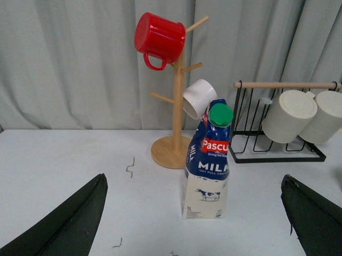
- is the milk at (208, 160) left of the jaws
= No
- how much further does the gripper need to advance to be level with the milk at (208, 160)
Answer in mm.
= 163
